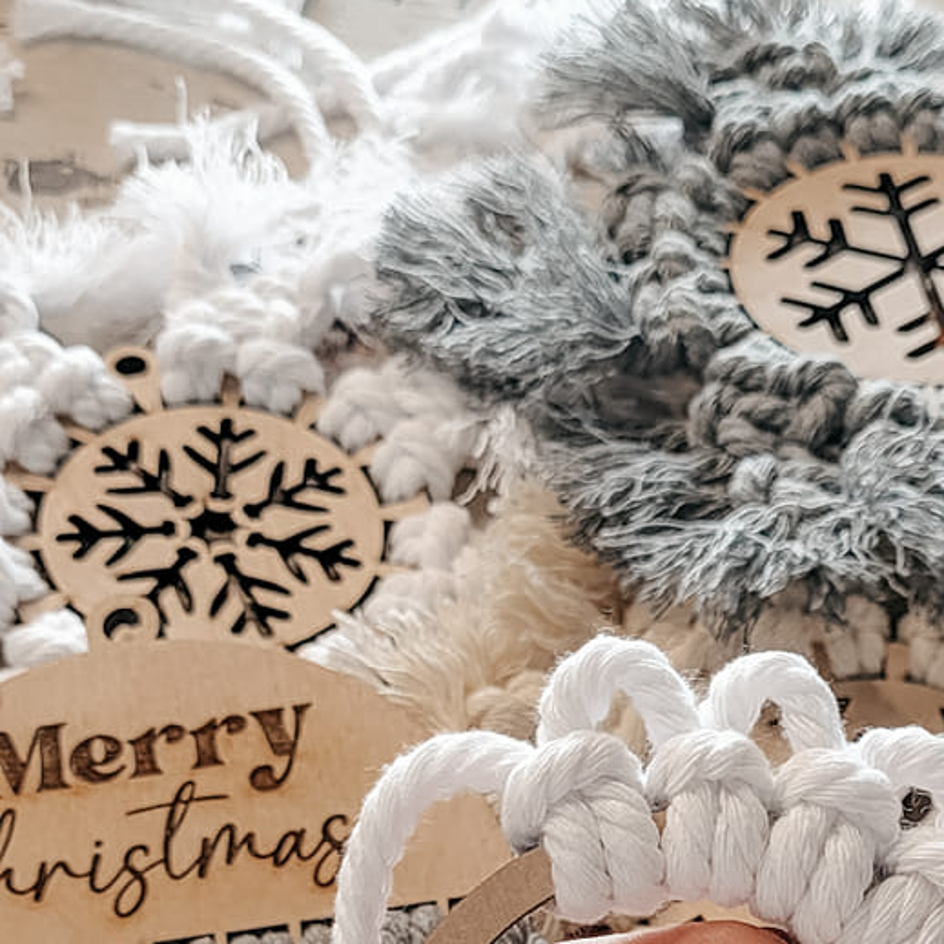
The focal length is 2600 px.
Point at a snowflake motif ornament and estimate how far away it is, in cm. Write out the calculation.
Position in the image: (206, 522)
Endpoints: (20, 485), (385, 540)
Apparent span = sqrt((385 - 20)^2 + (540 - 485)^2) = 369 px
Real span: about 5.3 cm
Distance = focal length * real span / apparent span = 2600 * 5.3 / 369 = 37.3 cm
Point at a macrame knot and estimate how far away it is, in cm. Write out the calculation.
Position in the image: (824, 842)
Endpoints: (804, 943), (844, 753)
Apparent span = sqrt((844 - 804)^2 + (943 - 753)^2) = 194 px
Real span: about 1.8 cm
Distance = focal length * real span / apparent span = 2600 * 1.8 / 194 = 24.1 cm
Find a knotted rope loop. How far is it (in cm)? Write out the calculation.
Position in the image: (587, 824)
Endpoints: (547, 740), (633, 913)
Apparent span = sqrt((633 - 547)^2 + (913 - 740)^2) = 193 px
Real span: about 1.8 cm
Distance = focal length * real span / apparent span = 2600 * 1.8 / 193 = 24.2 cm
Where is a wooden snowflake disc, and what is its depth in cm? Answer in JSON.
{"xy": [921, 268], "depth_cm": 40.0}
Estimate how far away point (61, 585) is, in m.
0.366
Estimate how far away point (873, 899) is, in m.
0.250
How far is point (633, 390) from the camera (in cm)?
38.3
